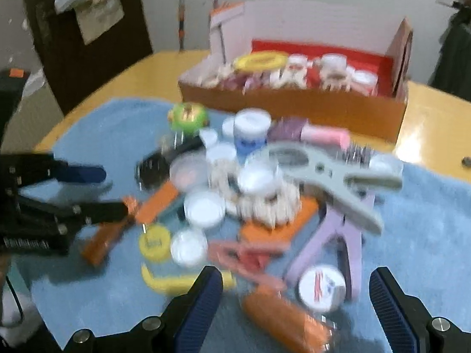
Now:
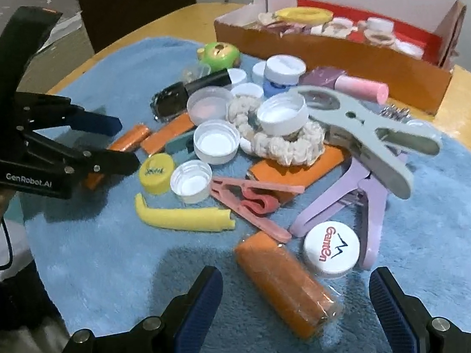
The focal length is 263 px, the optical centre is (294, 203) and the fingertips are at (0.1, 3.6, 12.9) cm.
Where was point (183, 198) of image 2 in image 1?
[185, 265]
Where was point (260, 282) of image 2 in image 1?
[267, 327]
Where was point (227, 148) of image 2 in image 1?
[215, 214]
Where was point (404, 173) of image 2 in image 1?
[373, 215]
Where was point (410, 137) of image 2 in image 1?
[374, 179]
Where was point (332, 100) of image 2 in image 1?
[301, 154]
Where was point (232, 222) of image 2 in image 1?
[233, 280]
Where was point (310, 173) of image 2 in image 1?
[293, 227]
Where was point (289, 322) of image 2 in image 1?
out of view
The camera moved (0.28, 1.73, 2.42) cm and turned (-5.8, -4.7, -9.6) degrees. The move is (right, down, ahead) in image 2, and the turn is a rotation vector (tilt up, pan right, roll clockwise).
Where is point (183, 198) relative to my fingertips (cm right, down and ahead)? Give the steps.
Match in image 1: (185, 265)
Lens distortion: too large to triangulate
Estimated depth ≈ 15.4 cm
Right of the camera ≈ -6.9 cm
Down from the camera ≈ -0.3 cm
From the fingertips = (right, down, depth) - fingertips = (-6.9, -0.3, 15.4) - (0.1, 3.6, 12.9) = (-7.0, -3.9, 2.5) cm
Between the fingers? no
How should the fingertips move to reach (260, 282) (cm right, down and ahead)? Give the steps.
Match in image 1: (267, 327)
Lens distortion: too large to triangulate
Estimated depth ≈ 12.9 cm
Right of the camera = (x - centre x) * depth / focal length = (260 - 294) * 12.9 / 263 = -1.7 cm
Down from the camera = (y - centre y) * depth / focal length = (282 - 203) * 12.9 / 263 = 3.9 cm
From the fingertips = (right, down, depth) - fingertips = (-1.7, 3.9, 12.9) - (0.1, 3.6, 12.9) = (-1.8, 0.3, 0.0) cm
Between the fingers? yes
